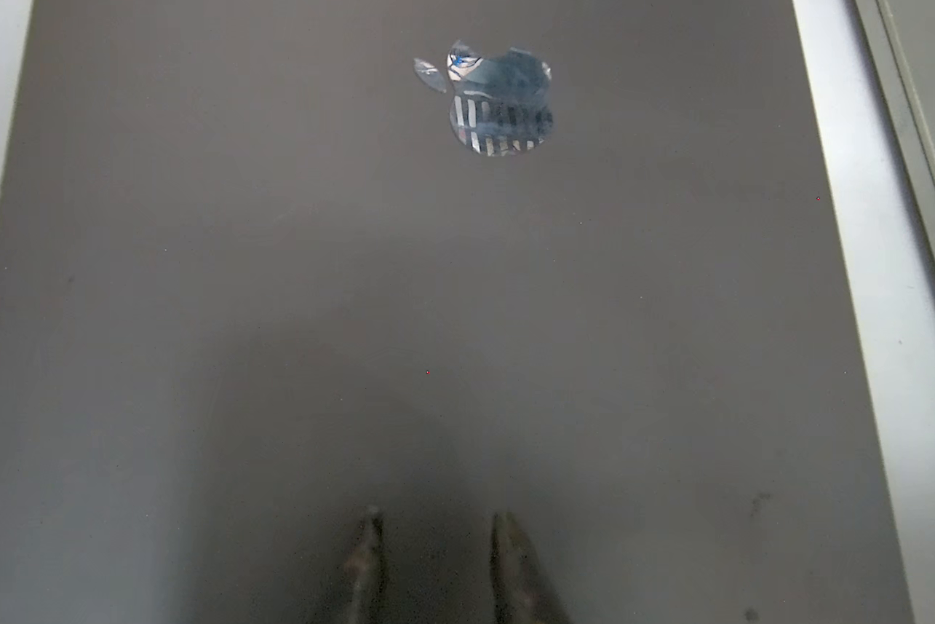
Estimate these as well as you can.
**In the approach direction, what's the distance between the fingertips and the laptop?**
33 mm

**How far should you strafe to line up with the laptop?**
Left 3 mm

